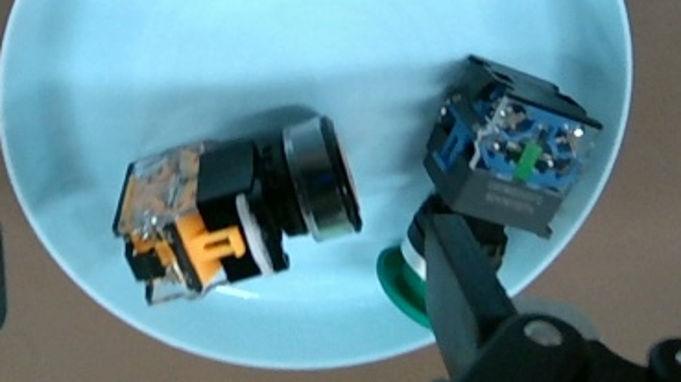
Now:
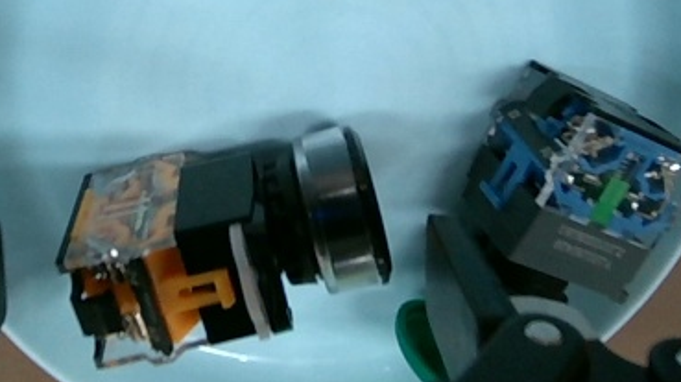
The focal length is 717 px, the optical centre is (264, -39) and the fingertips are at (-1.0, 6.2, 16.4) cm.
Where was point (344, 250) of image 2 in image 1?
[323, 207]
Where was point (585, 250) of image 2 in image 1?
[511, 199]
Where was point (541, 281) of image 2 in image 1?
[483, 226]
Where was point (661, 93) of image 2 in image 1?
[574, 72]
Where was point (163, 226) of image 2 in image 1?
[188, 198]
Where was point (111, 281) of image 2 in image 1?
[153, 241]
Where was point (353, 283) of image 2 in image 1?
[333, 233]
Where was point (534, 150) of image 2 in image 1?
[468, 126]
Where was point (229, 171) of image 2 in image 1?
[236, 155]
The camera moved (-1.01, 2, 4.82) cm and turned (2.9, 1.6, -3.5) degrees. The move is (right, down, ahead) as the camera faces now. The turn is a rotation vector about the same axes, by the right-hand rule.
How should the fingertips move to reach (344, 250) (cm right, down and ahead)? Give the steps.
In image 1: (323, 207)
Lens distortion: small
With the camera's turn undone = (323, 207) rotated by (-2.9, -1.6, 3.5) degrees = (287, 250)
Disparity in x = 287 − 344 = -57 px
Pixels from centre = 287 − 264 = 23 px
Depth = (focal length × move right − pixels from centre × move ahead) ÷ disparity = (717 × (-1.01) − 23 × 4.82) ÷ (-57) = (-724.17 − 110.86) ÷ (-57) = -835.03 ÷ (-57) = 14.6 cm
Right of the camera = (x − centre x) × depth ÷ focal length = (344 − 264) × 14.6 ÷ 717 = 1.6 cm
Down from the camera = (y − centre y) × depth ÷ focal length = (250 − (-39)) × 14.6 ÷ 717 = 5.9 cm
Offset = (right, down, depth) − fingertips = (1.6, 5.9, 14.6) − (-1.0, 6.2, 16.4) = (2.6, -0.3, -1.8) cm
Between the fingers? maybe
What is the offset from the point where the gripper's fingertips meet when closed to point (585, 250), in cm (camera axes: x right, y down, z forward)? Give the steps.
In image 1: (511, 199)
Lens distortion: small
With the camera's turn undone = (511, 199) rotated by (-2.9, -1.6, 3.5) degrees = (477, 252)
Disparity in x = 477 − 585 = -108 px
Pixels from centre = 477 − 264 = 213 px
Depth = (focal length × move right − pixels from centre × move ahead) ÷ disparity = (717 × (-1.01) − 213 × 4.82) ÷ (-108) = (-724.17 − 1026.66) ÷ (-108) = -1750.83 ÷ (-108) = 16.2 cm
Right of the camera = (x − centre x) × depth ÷ focal length = (585 − 264) × 16.2 ÷ 717 = 7.3 cm
Down from the camera = (y − centre y) × depth ÷ focal length = (250 − (-39)) × 16.2 ÷ 717 = 6.5 cm
Offset = (right, down, depth) − fingertips = (7.3, 6.5, 16.2) − (-1.0, 6.2, 16.4) = (8.3, 0.3, -0.2) cm
Between the fingers? no
